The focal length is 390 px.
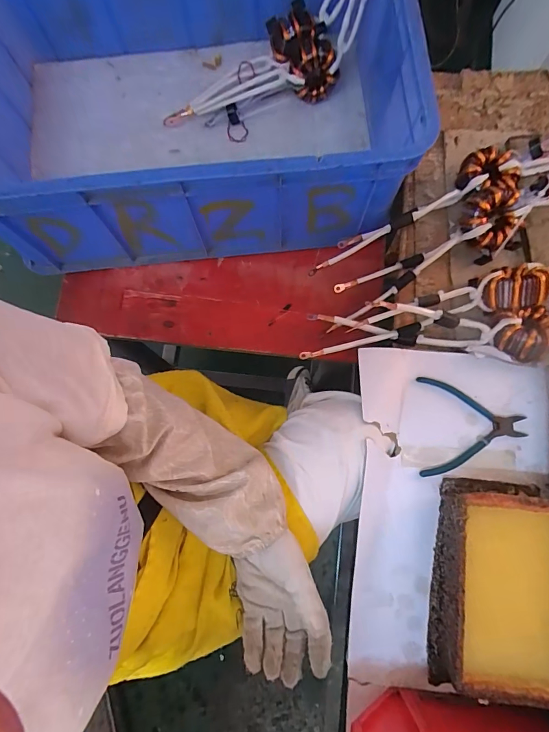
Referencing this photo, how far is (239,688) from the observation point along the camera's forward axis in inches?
43.15

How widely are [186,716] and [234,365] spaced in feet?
3.46

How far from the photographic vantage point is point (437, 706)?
0.42m

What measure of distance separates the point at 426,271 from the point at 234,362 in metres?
0.59

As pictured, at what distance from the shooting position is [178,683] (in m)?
1.09

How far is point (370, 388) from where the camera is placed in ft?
1.65

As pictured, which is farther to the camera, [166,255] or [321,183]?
[166,255]

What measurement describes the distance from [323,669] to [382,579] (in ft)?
0.41

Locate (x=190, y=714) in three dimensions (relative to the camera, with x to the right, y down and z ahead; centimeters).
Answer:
(-25.0, 104.2, 110.2)

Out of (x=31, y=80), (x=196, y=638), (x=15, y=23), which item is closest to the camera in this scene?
(x=196, y=638)

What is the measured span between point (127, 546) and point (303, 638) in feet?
0.77

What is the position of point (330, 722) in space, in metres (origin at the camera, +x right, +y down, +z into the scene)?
(0.146, 0.926, 0.955)

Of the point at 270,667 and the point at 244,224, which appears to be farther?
the point at 244,224

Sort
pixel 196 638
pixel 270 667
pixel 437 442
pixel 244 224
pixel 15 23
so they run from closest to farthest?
pixel 270 667, pixel 196 638, pixel 437 442, pixel 244 224, pixel 15 23

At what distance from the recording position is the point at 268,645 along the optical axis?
1.290 ft

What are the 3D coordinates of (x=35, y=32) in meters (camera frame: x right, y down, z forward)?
(-0.387, -0.536, 0.656)

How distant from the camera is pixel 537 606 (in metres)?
0.41

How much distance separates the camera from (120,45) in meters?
0.72

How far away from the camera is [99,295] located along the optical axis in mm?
627

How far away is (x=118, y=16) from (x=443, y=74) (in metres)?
0.54

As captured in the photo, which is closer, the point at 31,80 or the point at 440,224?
the point at 440,224

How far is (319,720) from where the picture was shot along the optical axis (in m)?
1.06

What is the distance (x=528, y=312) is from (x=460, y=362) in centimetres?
11.4
